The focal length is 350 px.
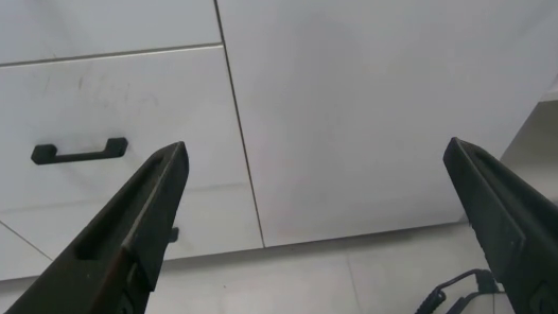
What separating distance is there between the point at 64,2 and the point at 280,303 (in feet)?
1.95

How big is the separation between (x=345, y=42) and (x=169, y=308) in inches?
23.57

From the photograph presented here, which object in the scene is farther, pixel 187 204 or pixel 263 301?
pixel 263 301

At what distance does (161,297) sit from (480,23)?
2.280 feet

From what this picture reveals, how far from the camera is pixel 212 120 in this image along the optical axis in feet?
1.28

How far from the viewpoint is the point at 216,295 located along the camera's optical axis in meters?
0.69

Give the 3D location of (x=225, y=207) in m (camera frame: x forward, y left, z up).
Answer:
(0.524, 0.082, -0.076)

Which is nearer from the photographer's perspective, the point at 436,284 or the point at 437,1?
the point at 437,1

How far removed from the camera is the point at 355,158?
47.7cm

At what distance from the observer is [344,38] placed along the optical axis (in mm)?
334

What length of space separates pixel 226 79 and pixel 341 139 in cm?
17.0

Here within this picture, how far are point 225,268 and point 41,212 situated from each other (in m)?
0.36

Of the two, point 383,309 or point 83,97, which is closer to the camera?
point 83,97

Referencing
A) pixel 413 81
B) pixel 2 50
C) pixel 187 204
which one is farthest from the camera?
pixel 187 204

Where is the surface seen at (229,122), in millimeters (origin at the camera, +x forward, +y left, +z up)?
(397, 57, 39)

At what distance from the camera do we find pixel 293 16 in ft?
1.02

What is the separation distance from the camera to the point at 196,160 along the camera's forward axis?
0.44 metres

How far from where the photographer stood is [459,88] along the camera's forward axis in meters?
0.40

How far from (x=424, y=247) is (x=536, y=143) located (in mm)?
352

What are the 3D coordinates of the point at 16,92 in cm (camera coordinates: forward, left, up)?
(33.7, 25.2, 6.2)

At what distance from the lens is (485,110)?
0.44m

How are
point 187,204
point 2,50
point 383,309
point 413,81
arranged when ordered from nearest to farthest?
point 2,50 < point 413,81 < point 187,204 < point 383,309

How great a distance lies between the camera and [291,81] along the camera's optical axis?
0.36m
